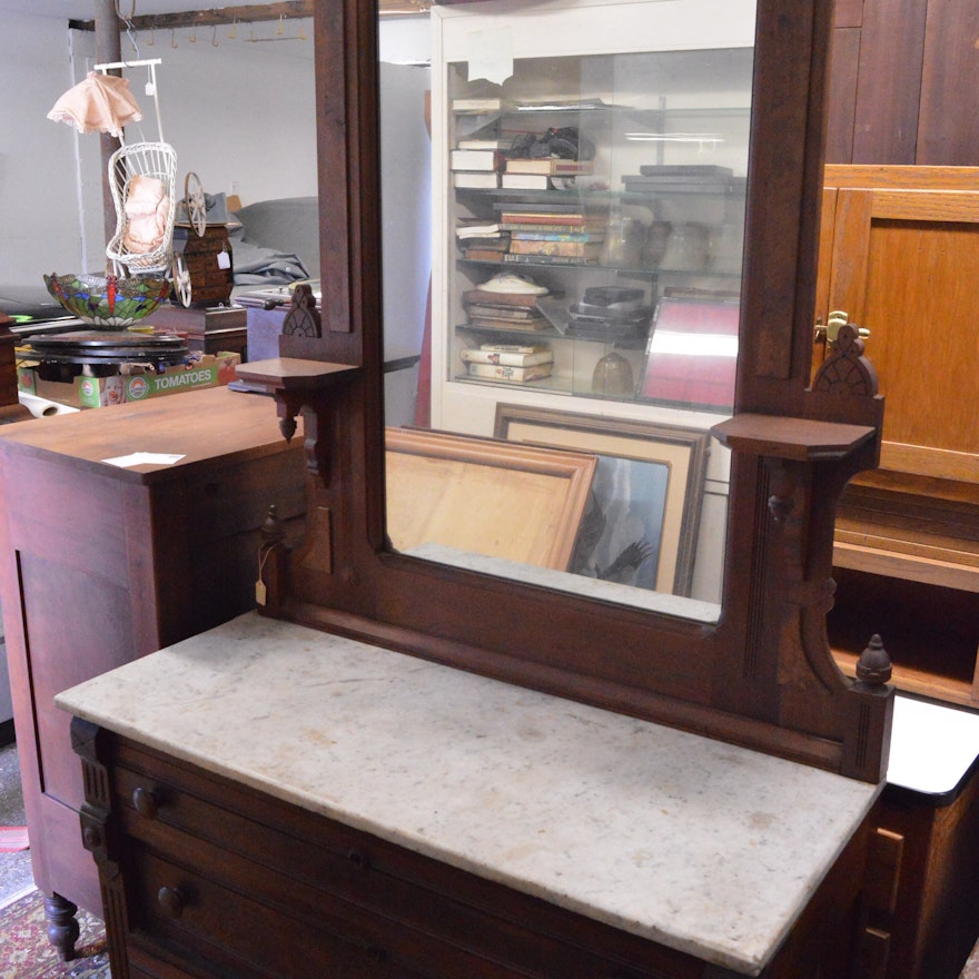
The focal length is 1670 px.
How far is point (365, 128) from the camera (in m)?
2.536
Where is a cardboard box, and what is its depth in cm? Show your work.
Location: (130, 383)
Edge pixels: (19, 389), (235, 372)
Apparent size = √((235 - 19)² + (389 - 372)²) = 217 px
Actual size ≈ 45.6 cm
Depth = focal length · actual size / apparent size = 1670 · 45.6 / 217 = 350.9 cm
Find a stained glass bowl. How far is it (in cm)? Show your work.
Location: (108, 297)
Edge pixels: (48, 290), (162, 300)
Apparent size = √((162 - 48)² + (300 - 290)²) = 114 px
Actual size ≈ 25.6 cm
Depth = focal length · actual size / apparent size = 1670 · 25.6 / 114 = 375.0 cm
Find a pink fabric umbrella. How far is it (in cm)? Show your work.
Location: (98, 105)
Edge pixels: (48, 112), (135, 102)
Apparent size = √((135 - 48)² + (112 - 102)²) = 88 px
Actual size ≈ 25.4 cm
Depth = focal length · actual size / apparent size = 1670 · 25.4 / 88 = 482.0 cm
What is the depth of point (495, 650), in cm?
253.3
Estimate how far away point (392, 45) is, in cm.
251.8
